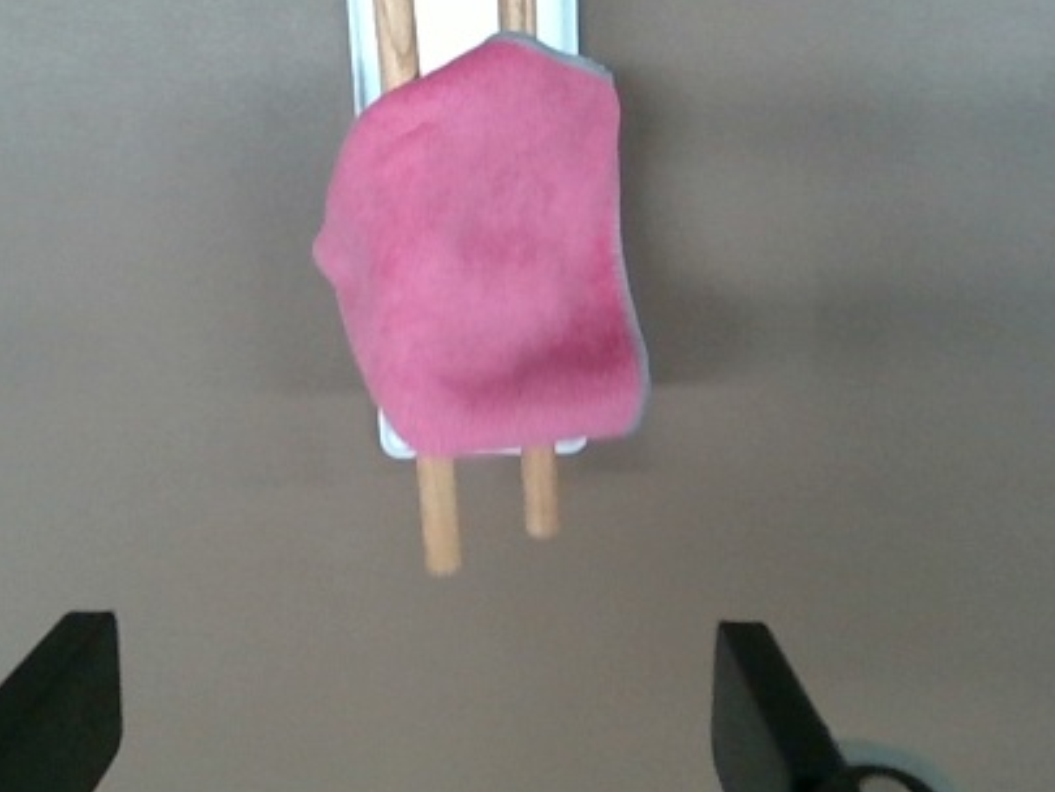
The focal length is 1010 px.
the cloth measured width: 12.1 centimeters.
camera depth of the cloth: 37.1 centimeters.
